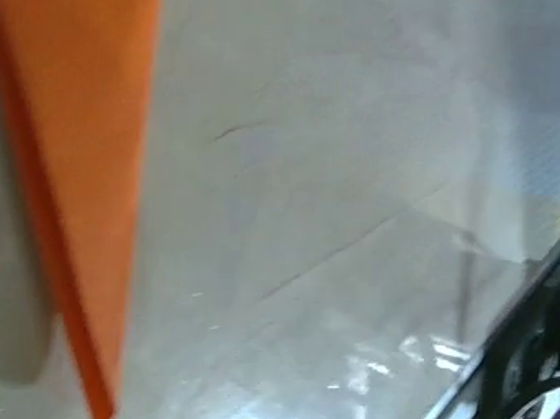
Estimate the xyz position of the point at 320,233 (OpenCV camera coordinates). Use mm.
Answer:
(9, 6, 152)

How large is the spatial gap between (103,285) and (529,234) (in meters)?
0.259

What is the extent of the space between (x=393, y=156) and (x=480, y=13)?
0.205 ft

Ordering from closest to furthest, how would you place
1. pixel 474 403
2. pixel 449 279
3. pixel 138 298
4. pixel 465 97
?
pixel 138 298, pixel 465 97, pixel 449 279, pixel 474 403

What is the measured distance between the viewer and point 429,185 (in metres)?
0.199

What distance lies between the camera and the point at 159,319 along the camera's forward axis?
114 mm

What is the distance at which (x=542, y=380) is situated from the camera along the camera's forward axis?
330 millimetres

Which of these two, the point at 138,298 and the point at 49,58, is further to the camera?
the point at 138,298

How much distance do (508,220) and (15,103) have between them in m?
0.232

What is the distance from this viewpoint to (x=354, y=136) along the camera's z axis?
15.6cm

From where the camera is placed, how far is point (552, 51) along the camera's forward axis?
276mm

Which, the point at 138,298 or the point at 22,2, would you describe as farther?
the point at 138,298

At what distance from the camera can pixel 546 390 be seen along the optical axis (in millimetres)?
323

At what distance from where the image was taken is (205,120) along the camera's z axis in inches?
4.49

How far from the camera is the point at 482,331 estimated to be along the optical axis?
28.0 centimetres

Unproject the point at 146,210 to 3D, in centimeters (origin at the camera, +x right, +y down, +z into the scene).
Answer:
(-2.2, 0.0, 10.6)

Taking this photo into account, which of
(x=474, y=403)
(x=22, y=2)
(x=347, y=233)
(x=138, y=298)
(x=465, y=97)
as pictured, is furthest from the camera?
(x=474, y=403)

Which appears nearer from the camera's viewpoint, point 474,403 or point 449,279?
point 449,279

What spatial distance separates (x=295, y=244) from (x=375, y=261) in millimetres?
42

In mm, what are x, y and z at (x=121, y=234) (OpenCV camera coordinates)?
(-25, 4, 100)

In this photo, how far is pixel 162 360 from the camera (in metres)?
0.116

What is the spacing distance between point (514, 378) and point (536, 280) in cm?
6.1

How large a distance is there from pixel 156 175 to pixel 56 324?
0.029 meters
